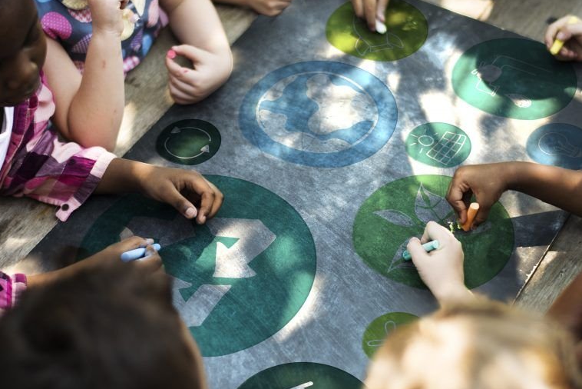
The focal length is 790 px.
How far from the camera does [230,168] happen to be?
1.58 meters

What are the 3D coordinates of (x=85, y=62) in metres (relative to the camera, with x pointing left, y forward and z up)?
(0.40, 1.55, 0.26)

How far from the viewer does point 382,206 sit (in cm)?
151

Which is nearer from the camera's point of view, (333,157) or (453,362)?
(453,362)

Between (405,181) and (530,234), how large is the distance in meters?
0.26

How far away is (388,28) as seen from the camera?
1.84 m

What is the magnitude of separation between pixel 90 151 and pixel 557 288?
35.8 inches

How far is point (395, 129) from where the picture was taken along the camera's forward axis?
1.64 meters

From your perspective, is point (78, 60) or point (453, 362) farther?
point (78, 60)

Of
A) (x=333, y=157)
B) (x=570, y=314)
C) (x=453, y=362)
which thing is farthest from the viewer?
(x=333, y=157)

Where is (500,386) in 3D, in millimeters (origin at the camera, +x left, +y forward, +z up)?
(-210, 793, -193)

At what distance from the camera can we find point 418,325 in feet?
3.01

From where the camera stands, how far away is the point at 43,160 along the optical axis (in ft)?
5.01

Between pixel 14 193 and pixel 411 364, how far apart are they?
987 mm

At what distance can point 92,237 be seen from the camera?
4.86ft

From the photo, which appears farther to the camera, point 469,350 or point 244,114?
point 244,114

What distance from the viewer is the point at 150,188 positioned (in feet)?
4.88

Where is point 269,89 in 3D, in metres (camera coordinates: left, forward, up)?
(0.05, 1.71, 0.23)

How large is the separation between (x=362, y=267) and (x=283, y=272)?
0.47ft

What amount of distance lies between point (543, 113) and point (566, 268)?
375 millimetres

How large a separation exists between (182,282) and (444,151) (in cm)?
59

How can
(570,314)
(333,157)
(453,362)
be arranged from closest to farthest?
(453,362), (570,314), (333,157)

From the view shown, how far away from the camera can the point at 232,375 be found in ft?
4.25
